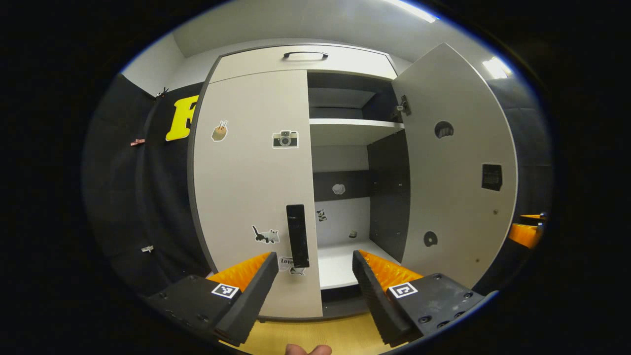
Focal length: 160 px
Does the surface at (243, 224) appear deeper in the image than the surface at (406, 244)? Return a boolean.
False
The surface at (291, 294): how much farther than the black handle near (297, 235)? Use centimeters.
4.4
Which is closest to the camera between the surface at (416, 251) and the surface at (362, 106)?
surface at (416, 251)
